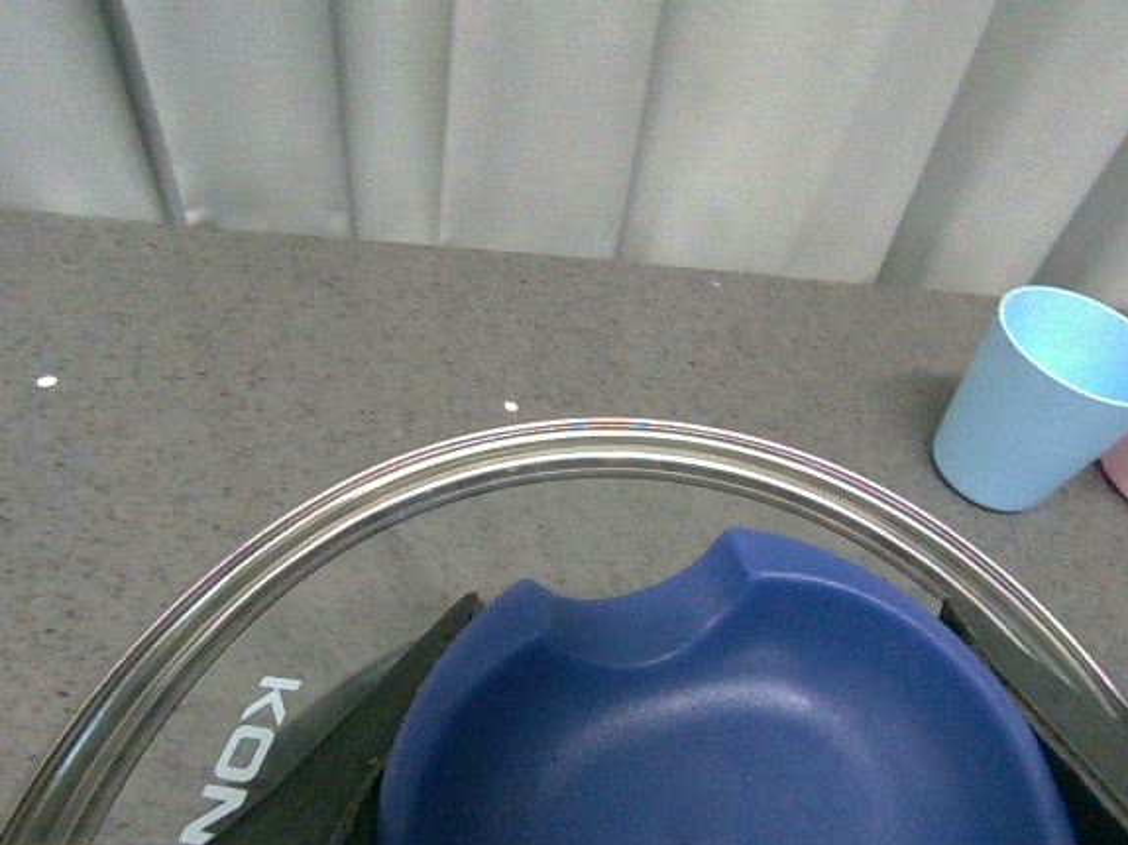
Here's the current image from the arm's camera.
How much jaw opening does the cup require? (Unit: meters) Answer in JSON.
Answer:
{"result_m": 0.066}
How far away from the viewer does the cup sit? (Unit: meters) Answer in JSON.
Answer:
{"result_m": 0.304}
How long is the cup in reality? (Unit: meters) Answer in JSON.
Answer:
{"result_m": 0.101}
